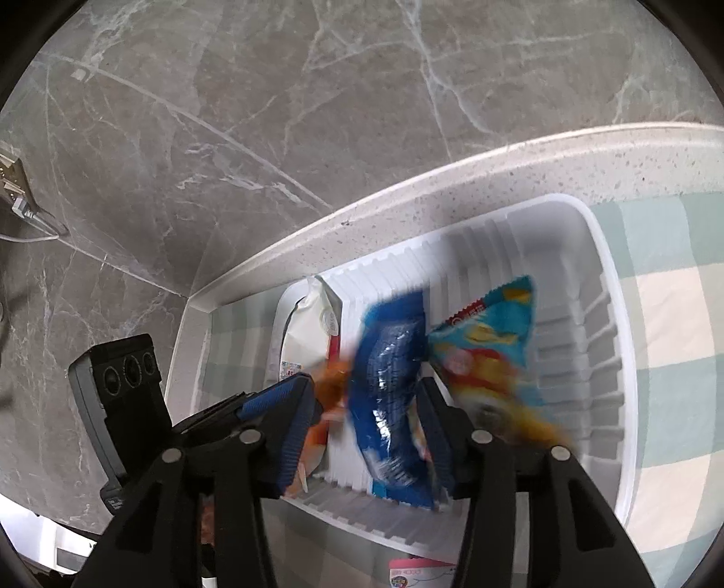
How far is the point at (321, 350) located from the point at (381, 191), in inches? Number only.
5.3
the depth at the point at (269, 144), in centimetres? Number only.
14.6
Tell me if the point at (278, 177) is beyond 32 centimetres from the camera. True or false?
False
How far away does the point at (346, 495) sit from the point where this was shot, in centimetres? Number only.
17.5
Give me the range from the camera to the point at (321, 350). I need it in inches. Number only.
8.9
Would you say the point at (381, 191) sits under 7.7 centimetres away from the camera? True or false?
False
